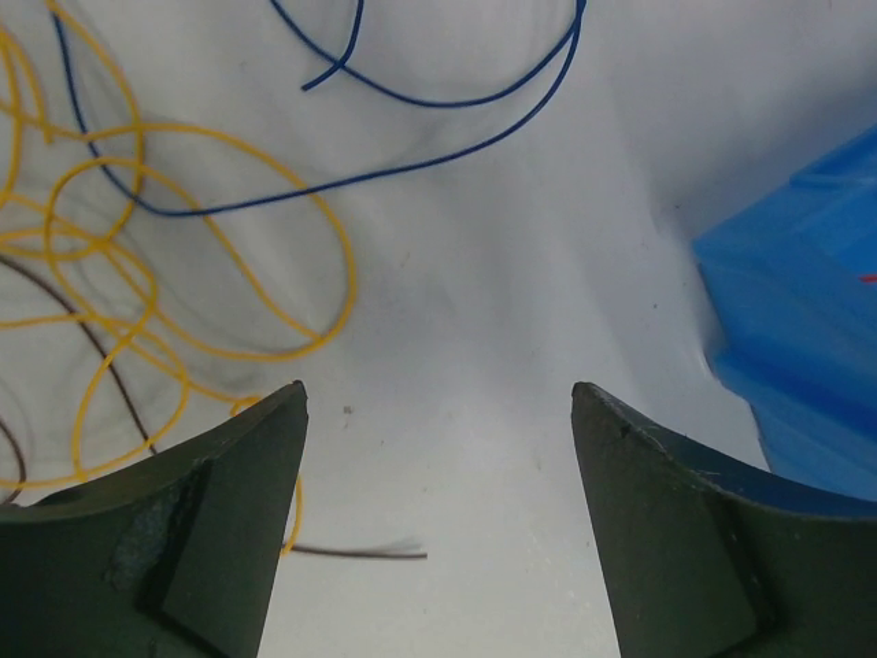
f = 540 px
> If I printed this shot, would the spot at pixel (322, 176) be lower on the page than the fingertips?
no
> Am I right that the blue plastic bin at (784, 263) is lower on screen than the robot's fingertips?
no
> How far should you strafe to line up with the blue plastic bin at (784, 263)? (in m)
right: 0.096
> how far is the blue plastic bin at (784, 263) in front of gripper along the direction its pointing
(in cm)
2.6
